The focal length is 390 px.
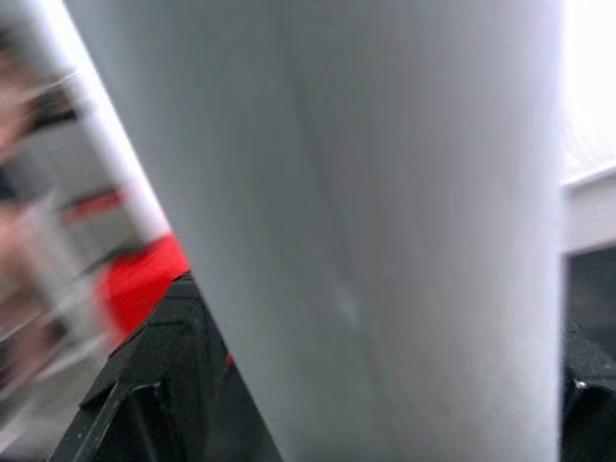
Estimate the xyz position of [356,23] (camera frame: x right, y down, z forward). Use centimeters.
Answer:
(0.4, -1.8, 3.4)

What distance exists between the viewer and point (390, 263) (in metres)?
0.042

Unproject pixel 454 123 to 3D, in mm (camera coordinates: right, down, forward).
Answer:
(14, -10, 37)

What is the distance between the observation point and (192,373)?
0.223 feet

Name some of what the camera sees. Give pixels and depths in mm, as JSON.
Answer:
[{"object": "leg", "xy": [385, 213], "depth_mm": 40}]

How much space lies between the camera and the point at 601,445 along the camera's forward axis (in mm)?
61

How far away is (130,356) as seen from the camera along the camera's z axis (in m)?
0.065

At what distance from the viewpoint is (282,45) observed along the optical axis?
0.113 ft

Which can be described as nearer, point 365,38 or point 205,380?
point 365,38

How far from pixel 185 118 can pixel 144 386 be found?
0.043 m

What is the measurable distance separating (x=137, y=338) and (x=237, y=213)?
40 mm

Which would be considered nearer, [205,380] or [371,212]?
[371,212]

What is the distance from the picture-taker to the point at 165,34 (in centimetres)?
3.6

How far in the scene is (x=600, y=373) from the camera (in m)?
0.060

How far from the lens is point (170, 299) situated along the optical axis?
0.245ft

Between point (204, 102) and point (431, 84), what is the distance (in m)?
0.021
